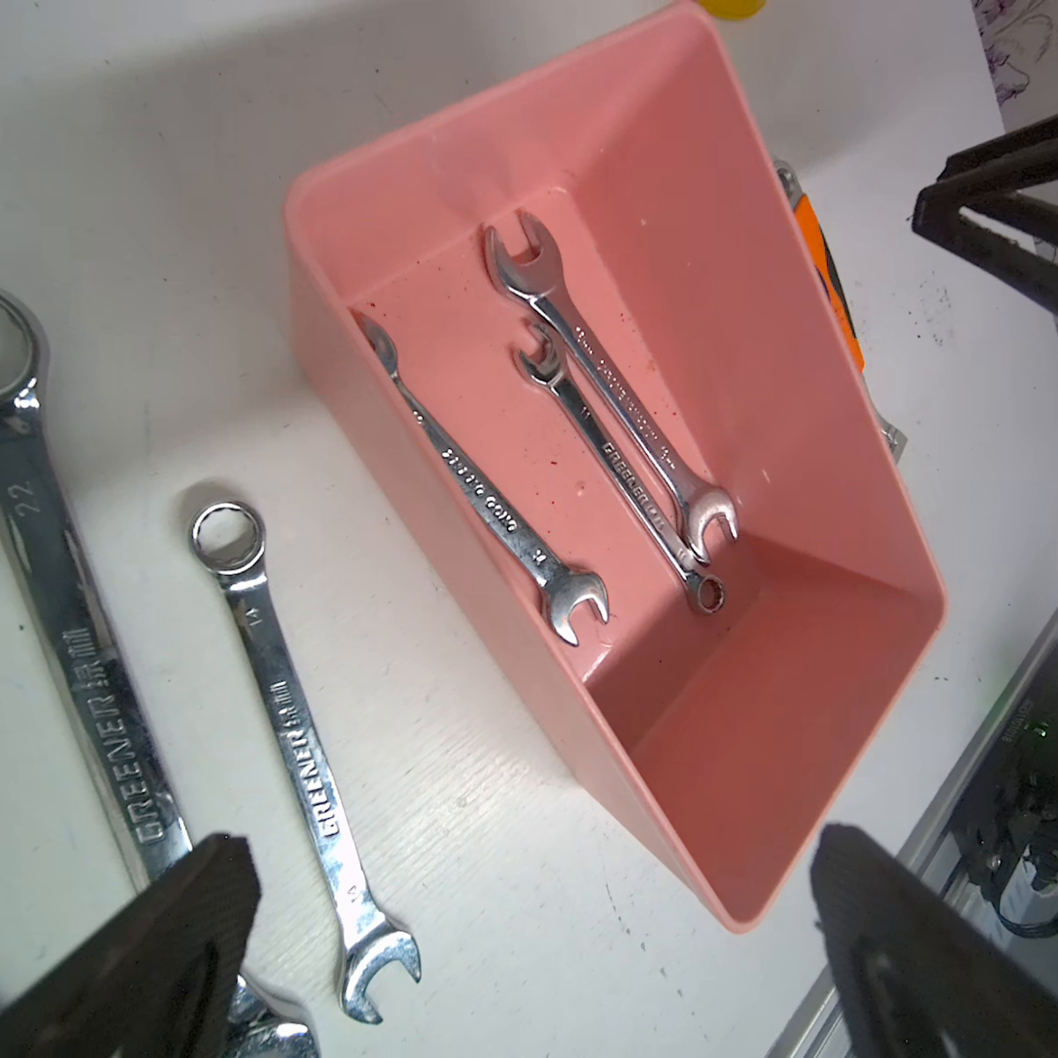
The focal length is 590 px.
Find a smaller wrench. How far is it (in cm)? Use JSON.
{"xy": [704, 589], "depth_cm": 28.8}
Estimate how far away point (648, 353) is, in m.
0.28
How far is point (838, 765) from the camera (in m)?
0.21
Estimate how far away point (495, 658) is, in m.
0.23
